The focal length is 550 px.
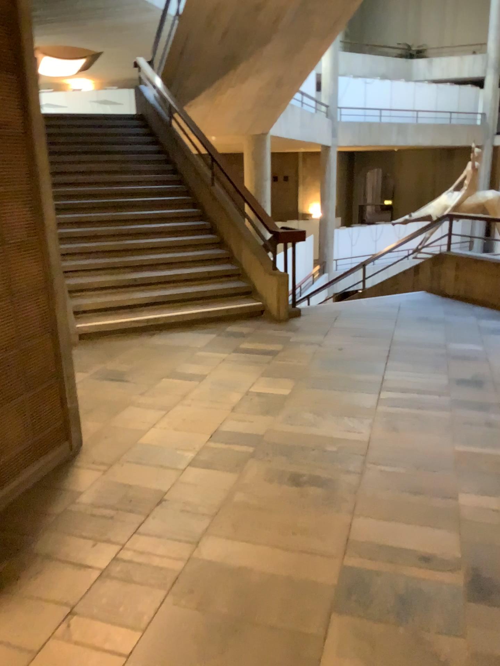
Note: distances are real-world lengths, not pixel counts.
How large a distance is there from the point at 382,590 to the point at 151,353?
314 cm

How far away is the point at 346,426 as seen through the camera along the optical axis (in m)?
3.33

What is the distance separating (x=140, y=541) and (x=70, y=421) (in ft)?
3.23

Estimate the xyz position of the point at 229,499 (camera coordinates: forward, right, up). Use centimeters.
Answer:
(264, -9, -83)

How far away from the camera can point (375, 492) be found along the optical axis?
2656mm

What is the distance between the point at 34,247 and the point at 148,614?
1774mm

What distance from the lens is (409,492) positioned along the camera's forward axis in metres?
2.64

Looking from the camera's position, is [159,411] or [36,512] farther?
[159,411]

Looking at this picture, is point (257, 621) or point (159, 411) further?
point (159, 411)

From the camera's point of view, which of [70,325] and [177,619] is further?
[70,325]

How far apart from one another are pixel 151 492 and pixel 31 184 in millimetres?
1610

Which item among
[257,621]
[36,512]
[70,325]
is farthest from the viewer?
[70,325]

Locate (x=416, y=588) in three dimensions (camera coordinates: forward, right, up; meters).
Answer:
(2.04, 0.62, -0.97)

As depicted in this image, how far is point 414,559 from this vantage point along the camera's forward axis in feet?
7.18

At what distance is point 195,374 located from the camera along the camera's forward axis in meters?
4.27

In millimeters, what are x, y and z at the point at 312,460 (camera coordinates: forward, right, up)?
(2967, 342, -726)

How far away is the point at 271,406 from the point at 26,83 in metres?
2.31

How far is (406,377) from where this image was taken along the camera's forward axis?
404cm

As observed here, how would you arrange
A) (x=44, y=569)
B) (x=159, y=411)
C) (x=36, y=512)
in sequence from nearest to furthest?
(x=44, y=569), (x=36, y=512), (x=159, y=411)

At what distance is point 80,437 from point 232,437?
2.92ft

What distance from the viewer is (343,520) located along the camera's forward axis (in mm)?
2451

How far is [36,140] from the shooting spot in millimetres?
2646

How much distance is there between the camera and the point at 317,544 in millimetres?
2307
